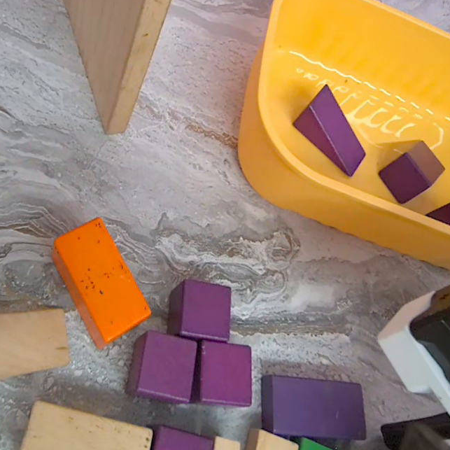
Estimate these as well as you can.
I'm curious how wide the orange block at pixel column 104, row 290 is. 3.3 cm
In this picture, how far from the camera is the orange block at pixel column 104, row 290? 25.4 cm
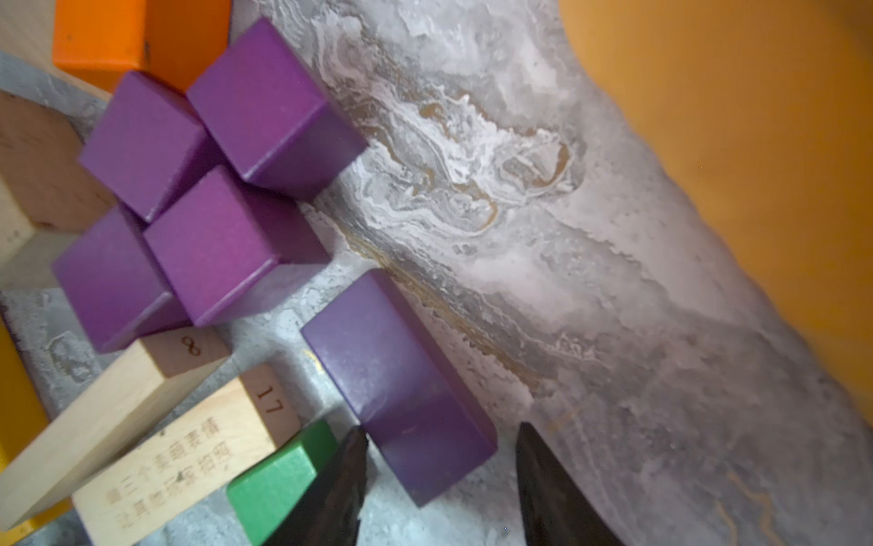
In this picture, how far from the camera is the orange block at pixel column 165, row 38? 8.9 cm
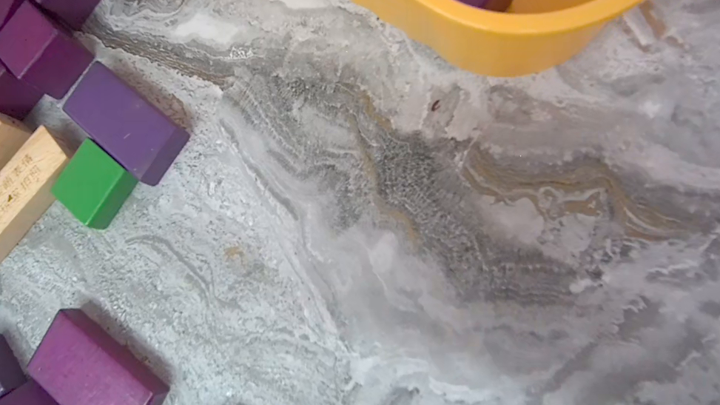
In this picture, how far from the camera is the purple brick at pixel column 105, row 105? 24.2 cm
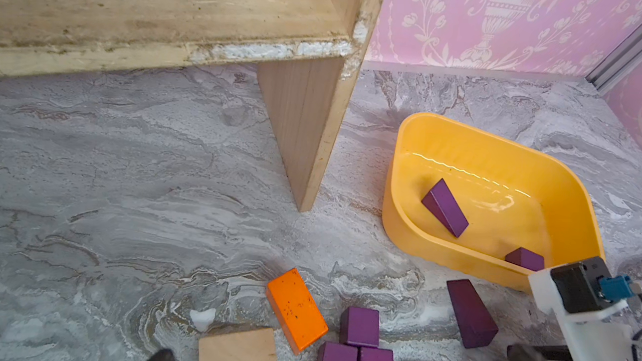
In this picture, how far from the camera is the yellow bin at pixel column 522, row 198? 46.0 cm
